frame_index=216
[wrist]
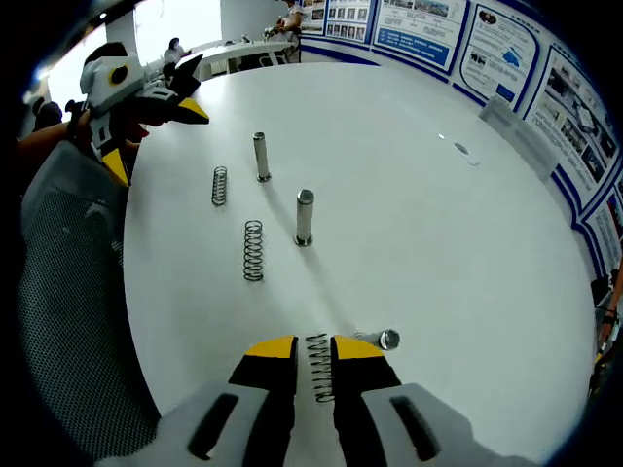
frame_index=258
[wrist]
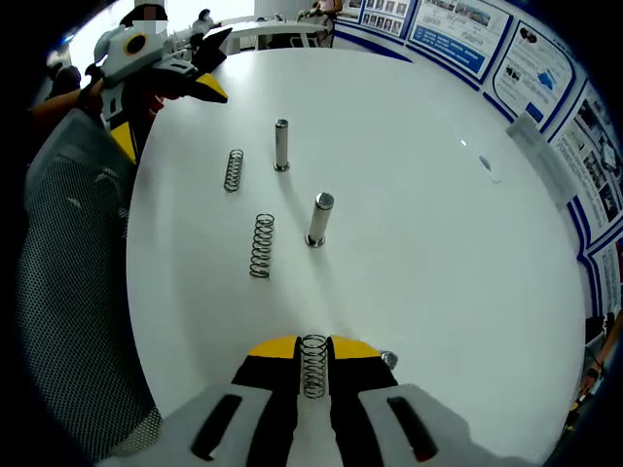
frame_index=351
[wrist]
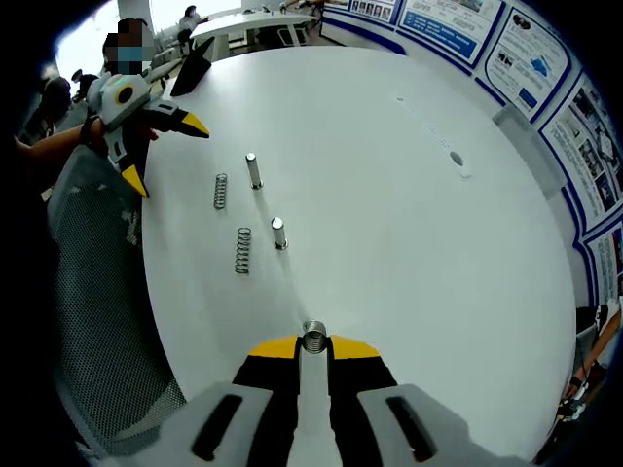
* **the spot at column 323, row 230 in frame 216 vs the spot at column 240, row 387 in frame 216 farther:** spot at column 323, row 230 in frame 216
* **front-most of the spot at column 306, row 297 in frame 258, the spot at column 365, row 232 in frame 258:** spot at column 306, row 297 in frame 258
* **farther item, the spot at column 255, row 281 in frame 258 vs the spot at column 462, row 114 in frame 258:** spot at column 462, row 114 in frame 258
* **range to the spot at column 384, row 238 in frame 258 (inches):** 7.3
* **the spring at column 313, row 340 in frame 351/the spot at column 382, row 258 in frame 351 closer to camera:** spring at column 313, row 340 in frame 351
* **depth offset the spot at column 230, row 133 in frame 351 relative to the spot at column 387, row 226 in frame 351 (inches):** 1.6
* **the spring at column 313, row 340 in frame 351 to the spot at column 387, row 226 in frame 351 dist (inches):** 7.6
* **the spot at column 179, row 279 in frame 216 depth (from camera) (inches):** 6.0
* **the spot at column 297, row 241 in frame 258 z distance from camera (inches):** 6.9
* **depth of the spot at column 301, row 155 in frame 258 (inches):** 8.7
